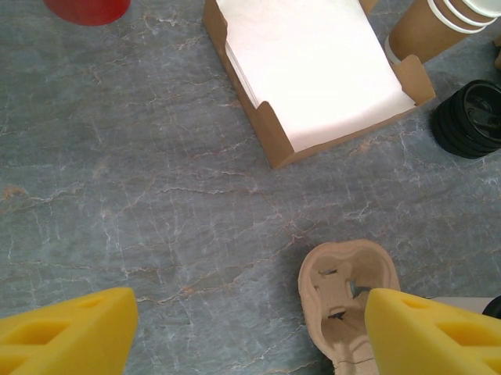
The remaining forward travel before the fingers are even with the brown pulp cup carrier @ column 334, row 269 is 8 inches.
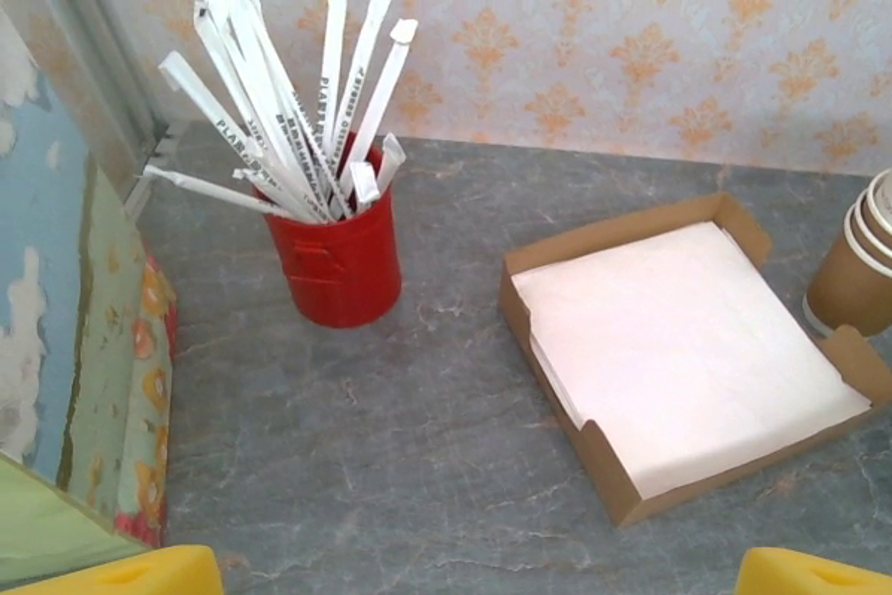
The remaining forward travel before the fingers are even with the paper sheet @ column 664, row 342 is 13 inches.
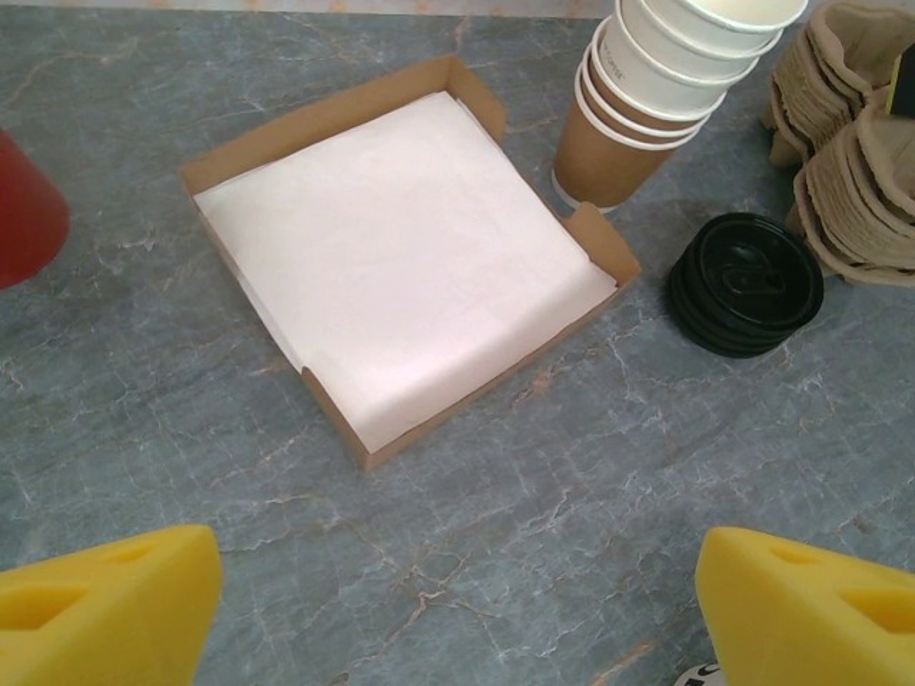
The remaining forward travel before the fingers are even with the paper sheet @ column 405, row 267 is 11 inches.
